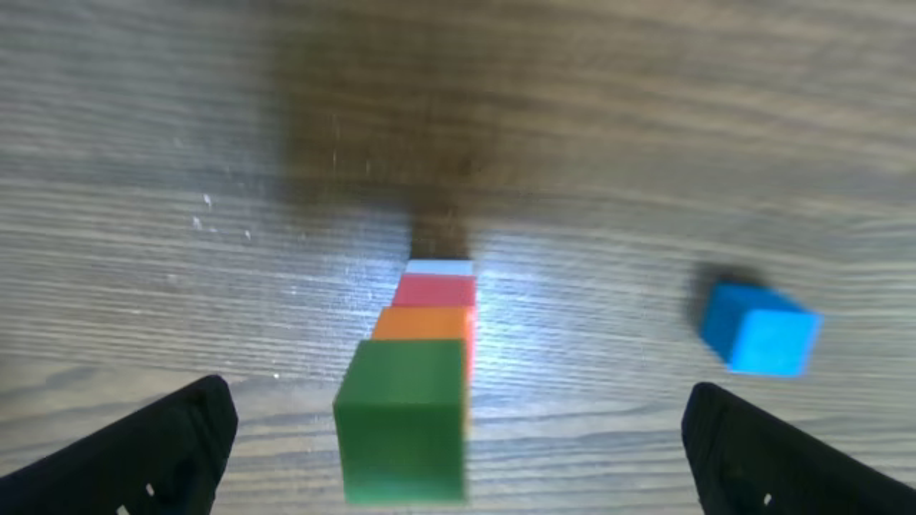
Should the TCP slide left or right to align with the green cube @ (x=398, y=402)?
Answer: My answer: left.
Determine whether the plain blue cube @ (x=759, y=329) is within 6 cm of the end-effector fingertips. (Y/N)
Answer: N
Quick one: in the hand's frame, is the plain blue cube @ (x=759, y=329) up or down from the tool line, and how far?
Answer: Shift 2.8 cm down.
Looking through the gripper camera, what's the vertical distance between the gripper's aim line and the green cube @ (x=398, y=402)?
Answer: 0.7 cm up in the wrist view.
